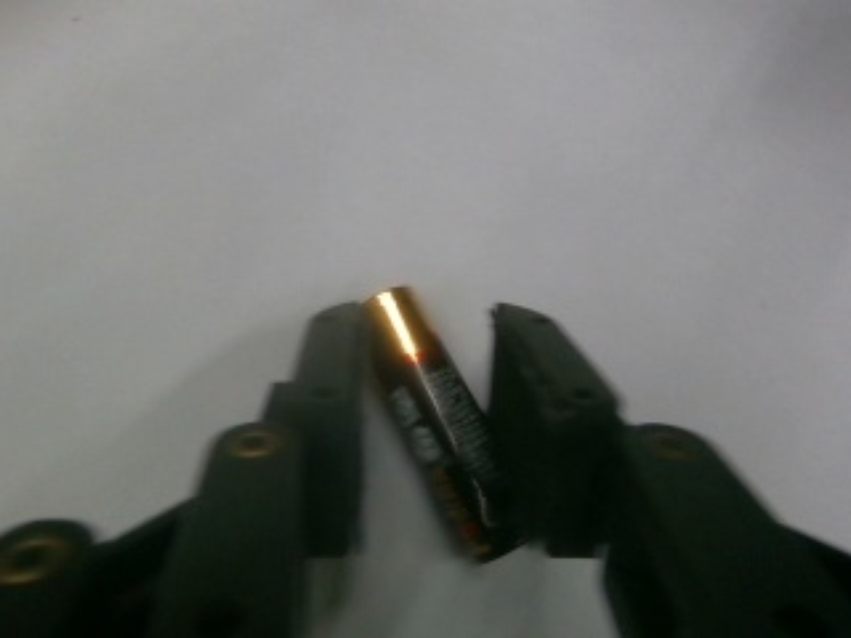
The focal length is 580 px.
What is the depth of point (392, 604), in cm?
9.8
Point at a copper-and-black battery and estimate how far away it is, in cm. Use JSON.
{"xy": [437, 416], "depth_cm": 8.8}
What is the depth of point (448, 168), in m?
0.136
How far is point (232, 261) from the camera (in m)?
0.118
